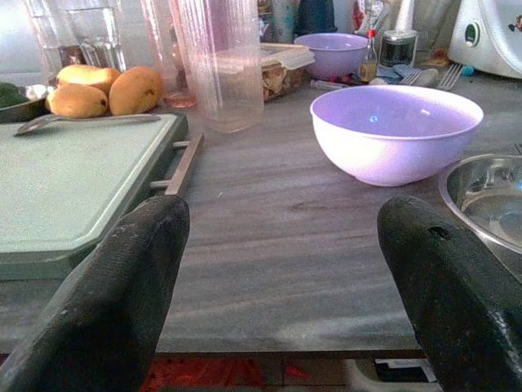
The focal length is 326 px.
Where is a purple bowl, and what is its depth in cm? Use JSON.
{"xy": [395, 130], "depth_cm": 32.0}
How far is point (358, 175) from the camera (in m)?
0.267
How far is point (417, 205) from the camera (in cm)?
8.9
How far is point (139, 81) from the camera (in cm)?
48.0
